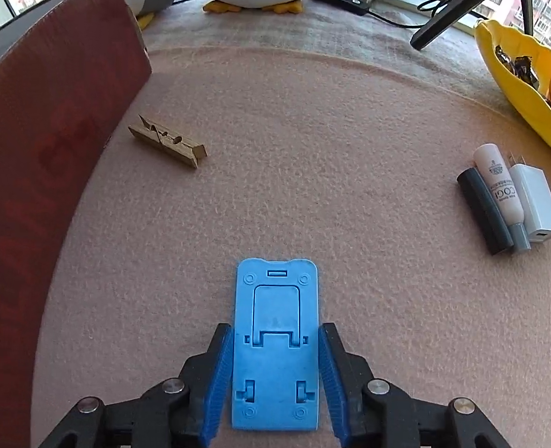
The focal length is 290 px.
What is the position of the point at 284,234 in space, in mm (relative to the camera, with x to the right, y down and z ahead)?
(4, 5, 140)

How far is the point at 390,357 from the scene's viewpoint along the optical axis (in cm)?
11.5

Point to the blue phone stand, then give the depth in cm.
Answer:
[276,348], 11.3 cm

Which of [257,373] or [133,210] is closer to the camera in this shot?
[257,373]

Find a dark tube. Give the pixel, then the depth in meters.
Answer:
(485, 212), 0.133 meters

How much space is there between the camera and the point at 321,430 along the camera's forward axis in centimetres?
10.3

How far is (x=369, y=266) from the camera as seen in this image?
0.13 meters

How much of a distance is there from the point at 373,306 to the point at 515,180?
0.13 m

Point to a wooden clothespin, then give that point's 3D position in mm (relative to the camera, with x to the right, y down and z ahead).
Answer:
[168,142], at (-60, -47, 152)

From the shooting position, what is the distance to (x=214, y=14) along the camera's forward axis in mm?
246

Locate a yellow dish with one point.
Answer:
[541, 114]

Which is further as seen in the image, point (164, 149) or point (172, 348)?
point (164, 149)

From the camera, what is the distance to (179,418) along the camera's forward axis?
63 millimetres

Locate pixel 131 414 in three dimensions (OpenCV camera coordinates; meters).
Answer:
(-0.042, 0.054, 0.063)

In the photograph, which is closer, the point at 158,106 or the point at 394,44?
the point at 158,106

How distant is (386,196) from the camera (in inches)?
5.86

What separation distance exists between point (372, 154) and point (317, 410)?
0.451ft

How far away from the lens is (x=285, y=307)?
0.12 meters

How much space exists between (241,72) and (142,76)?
0.08 metres

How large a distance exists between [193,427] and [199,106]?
17.9 centimetres

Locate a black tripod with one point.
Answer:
(467, 2)

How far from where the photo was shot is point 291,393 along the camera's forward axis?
10.4 centimetres

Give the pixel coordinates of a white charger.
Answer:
(536, 203)
